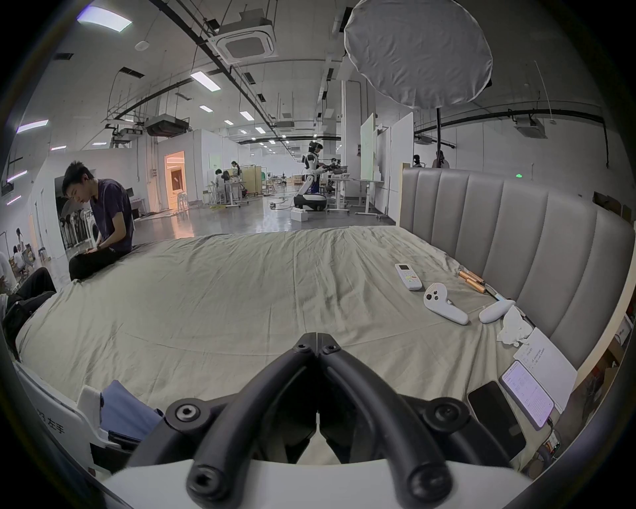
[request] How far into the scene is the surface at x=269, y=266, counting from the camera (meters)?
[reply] Approx. 0.60 meters
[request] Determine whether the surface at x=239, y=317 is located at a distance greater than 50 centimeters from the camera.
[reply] No
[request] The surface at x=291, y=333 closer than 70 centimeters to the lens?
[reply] Yes
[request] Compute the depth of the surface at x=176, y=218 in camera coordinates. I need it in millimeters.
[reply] Approx. 4235 millimeters
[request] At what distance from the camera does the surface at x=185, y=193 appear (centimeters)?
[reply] Approx. 522 centimeters
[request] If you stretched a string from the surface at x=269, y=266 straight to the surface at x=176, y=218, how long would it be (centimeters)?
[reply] Approx. 537 centimeters
